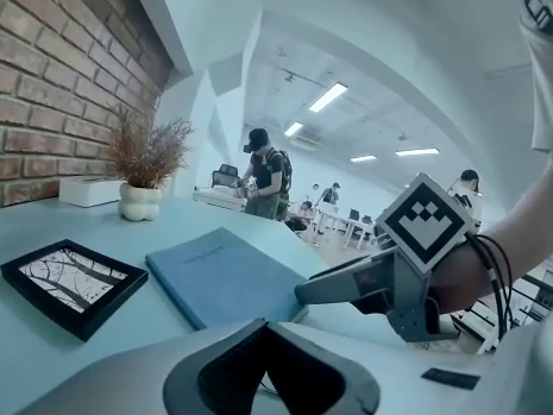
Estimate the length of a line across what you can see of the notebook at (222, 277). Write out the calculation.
Actual size ≈ 18.4 cm
Edge pixels: (160, 284), (294, 271)
Size in pixels = sqrt((294 - 160)^2 + (284 - 271)^2) = 135 px
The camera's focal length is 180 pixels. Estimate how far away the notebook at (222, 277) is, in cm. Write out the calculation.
Depth = focal length * actual size / size in pixels = 180 * 18.4 / 135 = 24.5 cm
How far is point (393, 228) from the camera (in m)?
0.136
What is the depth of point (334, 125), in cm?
393.6
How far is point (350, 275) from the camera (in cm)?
17.2
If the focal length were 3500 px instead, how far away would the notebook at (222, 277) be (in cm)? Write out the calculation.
Depth = focal length * actual size / size in pixels = 3500 * 18.4 / 135 = 477.0 cm
